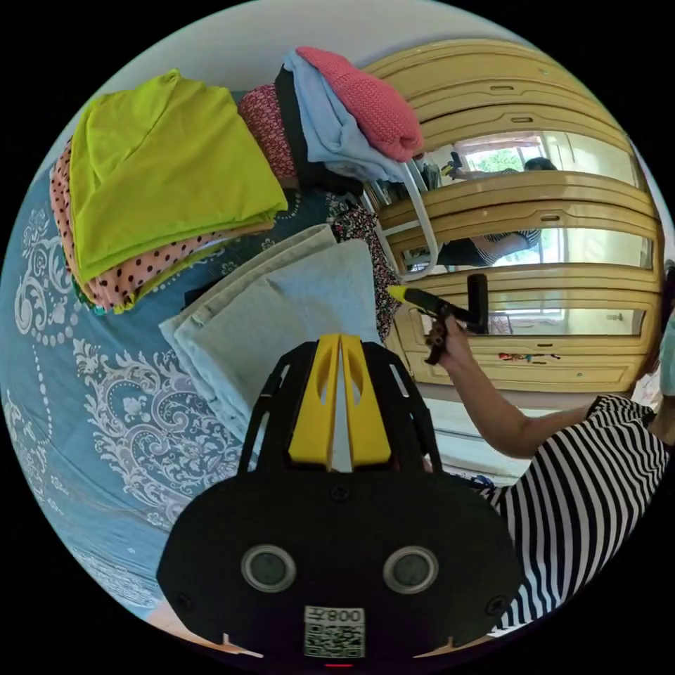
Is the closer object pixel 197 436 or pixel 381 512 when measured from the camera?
pixel 381 512

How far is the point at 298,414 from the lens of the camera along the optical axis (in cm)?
7.7

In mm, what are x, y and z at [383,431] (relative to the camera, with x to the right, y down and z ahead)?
(16, 33, 70)

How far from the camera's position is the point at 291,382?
89 millimetres

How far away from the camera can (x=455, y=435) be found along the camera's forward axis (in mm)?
1977

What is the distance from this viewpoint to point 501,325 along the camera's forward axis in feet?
3.585

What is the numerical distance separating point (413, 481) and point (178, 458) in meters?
0.534

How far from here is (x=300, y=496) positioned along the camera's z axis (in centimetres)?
4.6

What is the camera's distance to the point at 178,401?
34.7 cm

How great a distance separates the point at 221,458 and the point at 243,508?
0.531 metres

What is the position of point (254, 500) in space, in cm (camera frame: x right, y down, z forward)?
(-2.5, 4.5, 4.3)

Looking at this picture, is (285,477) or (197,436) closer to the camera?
(285,477)

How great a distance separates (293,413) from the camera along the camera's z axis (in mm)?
76

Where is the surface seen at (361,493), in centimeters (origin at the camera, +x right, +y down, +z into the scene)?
(0.5, 4.2, 4.7)

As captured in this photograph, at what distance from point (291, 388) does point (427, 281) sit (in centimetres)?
125.8

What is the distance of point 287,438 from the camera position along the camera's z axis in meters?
0.067

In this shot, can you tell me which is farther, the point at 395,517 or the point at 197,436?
the point at 197,436

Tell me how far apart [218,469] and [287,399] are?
0.529 m

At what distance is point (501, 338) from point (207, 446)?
1633 mm

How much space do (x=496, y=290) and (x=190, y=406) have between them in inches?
58.82

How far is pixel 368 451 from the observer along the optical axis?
2.53 inches
